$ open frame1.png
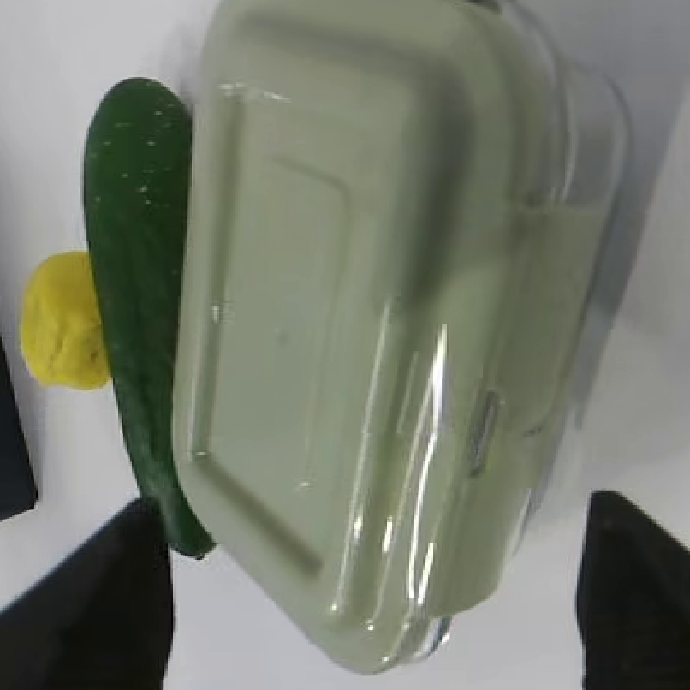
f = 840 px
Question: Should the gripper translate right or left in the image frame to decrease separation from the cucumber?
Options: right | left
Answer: left

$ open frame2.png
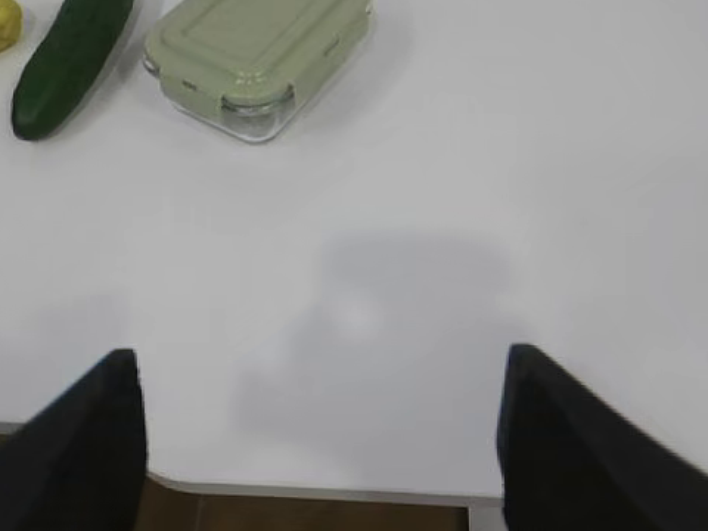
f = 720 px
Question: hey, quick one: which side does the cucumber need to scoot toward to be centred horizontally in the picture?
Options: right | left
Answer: right

